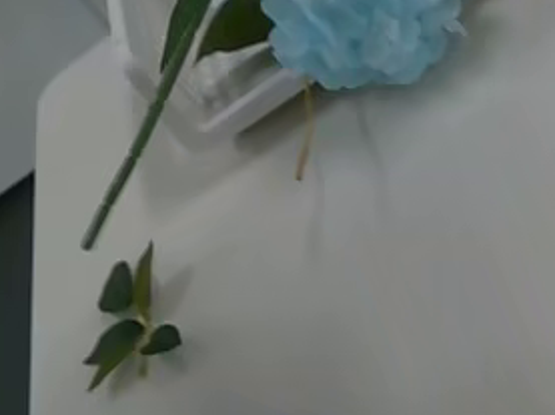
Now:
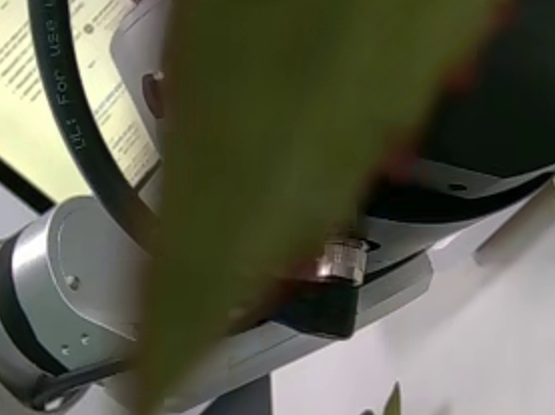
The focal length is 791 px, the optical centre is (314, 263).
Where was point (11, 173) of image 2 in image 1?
out of view
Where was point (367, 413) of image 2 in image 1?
[123, 264]
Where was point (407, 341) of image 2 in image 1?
[166, 206]
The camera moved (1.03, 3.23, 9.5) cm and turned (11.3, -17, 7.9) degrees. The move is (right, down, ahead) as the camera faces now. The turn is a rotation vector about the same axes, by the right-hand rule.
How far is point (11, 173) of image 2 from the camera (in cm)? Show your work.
In image 1: out of view, so can't triangulate
Depth ≈ 182.1 cm
